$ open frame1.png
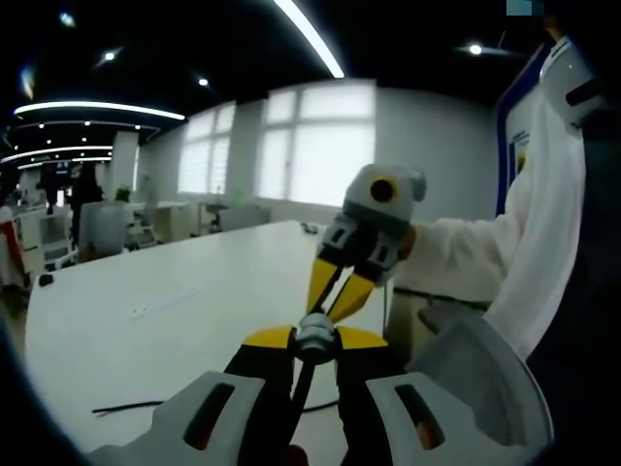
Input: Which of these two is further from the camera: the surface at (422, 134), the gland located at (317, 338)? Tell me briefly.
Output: Farther: the surface at (422, 134)
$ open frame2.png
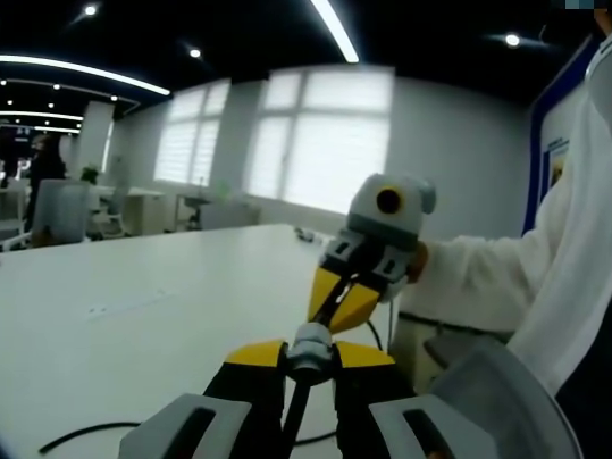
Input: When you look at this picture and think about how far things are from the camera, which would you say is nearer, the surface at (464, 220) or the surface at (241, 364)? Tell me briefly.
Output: Going with the surface at (241, 364).
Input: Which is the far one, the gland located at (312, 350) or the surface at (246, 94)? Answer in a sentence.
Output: The surface at (246, 94), it's more distant.
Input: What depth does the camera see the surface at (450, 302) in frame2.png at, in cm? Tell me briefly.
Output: 27 centimetres, roughly.
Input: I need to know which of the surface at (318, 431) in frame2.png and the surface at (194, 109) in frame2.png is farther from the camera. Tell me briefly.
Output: Looks like the surface at (194, 109) in frame2.png.
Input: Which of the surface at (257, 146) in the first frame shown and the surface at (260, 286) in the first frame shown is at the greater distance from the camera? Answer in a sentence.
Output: My answer is the surface at (257, 146) in the first frame shown.
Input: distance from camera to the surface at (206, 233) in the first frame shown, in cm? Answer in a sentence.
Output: That's 314 centimetres.
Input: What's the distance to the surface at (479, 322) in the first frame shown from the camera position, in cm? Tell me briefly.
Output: 18 centimetres, roughly.
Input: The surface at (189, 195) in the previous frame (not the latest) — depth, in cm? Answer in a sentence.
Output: I'd say 352 centimetres.
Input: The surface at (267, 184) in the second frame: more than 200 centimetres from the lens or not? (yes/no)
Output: yes
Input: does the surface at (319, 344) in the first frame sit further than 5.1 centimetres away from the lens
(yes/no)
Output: yes
